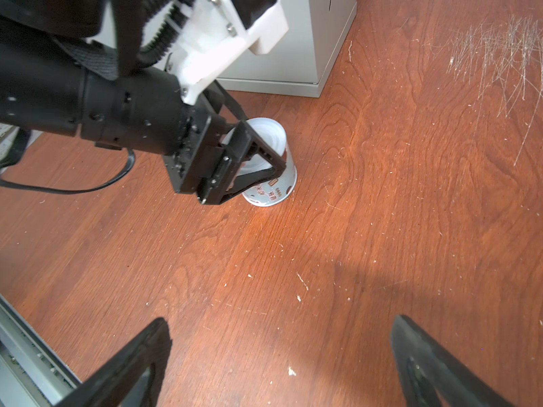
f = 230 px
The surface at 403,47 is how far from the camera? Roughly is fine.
Approximately 338 mm
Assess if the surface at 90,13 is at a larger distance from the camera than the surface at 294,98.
No
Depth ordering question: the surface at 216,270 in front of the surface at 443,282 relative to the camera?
No
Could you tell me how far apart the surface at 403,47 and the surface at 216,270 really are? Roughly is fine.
Approximately 401 mm
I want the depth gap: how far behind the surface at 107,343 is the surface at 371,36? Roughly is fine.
Approximately 110 mm
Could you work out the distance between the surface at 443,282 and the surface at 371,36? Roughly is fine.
Approximately 370 mm
